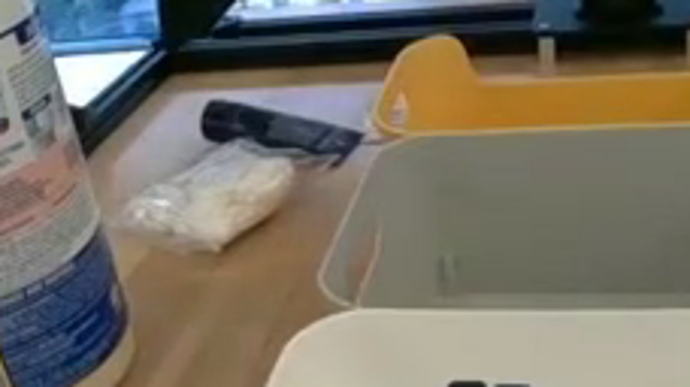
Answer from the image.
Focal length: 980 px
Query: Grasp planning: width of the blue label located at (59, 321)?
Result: 5.6 cm
